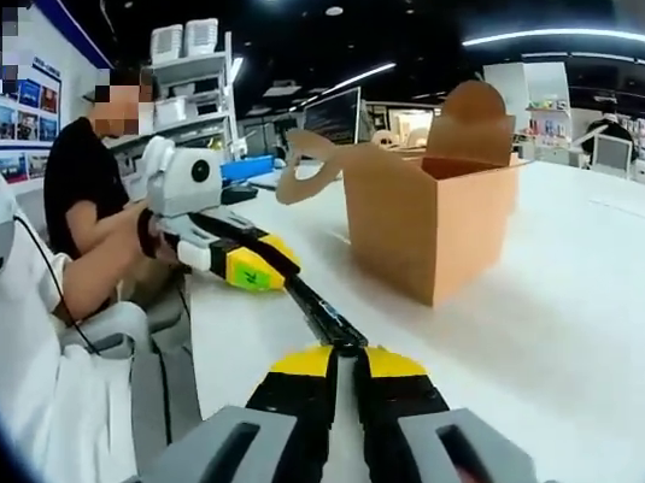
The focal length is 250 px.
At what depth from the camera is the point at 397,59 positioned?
382.2cm

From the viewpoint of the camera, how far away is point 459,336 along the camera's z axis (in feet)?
0.402

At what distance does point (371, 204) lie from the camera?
0.178m

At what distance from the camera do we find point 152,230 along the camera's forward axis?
236mm

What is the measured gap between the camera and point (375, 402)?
66 millimetres

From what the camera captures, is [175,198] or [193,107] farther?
[193,107]

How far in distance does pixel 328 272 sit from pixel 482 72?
5.926 m

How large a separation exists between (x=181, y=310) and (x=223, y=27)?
3.520 metres

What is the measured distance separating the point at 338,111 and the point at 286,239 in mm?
619

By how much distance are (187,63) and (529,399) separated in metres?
2.461

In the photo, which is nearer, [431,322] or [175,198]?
[431,322]

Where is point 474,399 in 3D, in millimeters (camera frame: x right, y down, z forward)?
(66, 74, 84)

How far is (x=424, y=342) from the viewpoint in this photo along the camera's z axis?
0.413ft

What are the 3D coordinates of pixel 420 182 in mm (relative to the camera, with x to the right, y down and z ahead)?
(52, -31, 126)

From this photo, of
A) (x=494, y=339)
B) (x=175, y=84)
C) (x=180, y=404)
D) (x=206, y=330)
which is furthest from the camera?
(x=175, y=84)

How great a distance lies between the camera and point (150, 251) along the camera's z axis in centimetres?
25.3

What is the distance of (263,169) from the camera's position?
1109 mm
